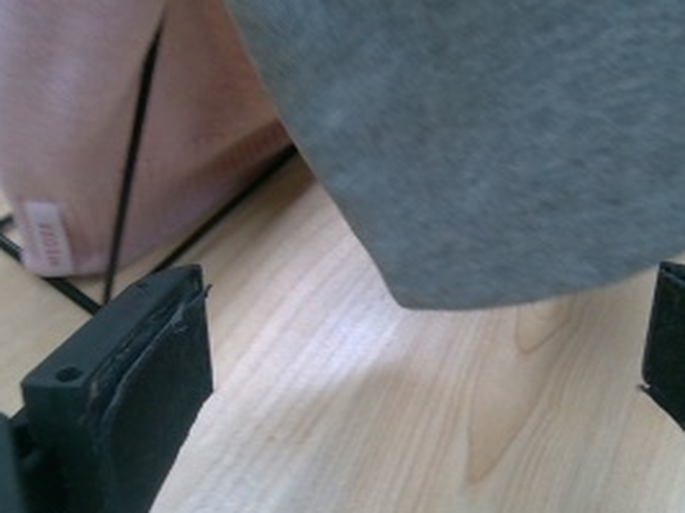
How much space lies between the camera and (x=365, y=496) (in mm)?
178

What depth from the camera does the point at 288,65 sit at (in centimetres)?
12.6

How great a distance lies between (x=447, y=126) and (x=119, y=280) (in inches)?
5.69

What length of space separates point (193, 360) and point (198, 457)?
0.332 feet

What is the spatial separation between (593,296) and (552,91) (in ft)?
0.462

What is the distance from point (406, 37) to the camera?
0.397 ft

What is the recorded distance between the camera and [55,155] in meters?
0.166

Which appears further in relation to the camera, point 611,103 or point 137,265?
point 137,265

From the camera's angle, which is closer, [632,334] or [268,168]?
[632,334]

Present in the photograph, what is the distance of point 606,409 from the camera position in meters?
0.205

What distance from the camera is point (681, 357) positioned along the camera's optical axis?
0.282 feet

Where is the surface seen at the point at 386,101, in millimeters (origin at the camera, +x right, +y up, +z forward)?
(10, 37, 131)

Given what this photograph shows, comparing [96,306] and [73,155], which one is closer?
[73,155]

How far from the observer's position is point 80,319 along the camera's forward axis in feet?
0.672

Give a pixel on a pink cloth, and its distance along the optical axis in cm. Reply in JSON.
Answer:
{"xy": [67, 109], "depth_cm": 15.4}

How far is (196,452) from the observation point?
181 millimetres

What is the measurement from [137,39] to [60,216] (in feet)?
0.237

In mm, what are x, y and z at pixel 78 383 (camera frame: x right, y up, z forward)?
(-30, -14, 64)
